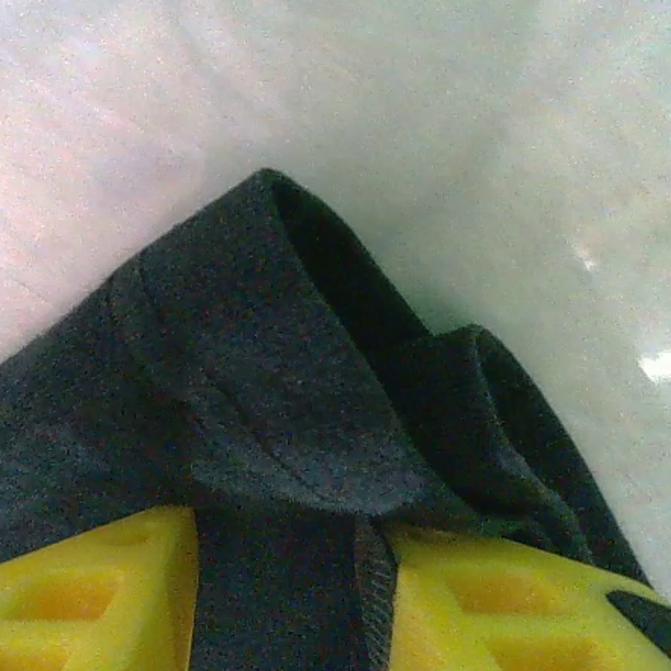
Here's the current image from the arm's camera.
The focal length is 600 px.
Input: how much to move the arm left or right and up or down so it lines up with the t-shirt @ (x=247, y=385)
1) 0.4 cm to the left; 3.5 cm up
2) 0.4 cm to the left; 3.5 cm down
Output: 1)
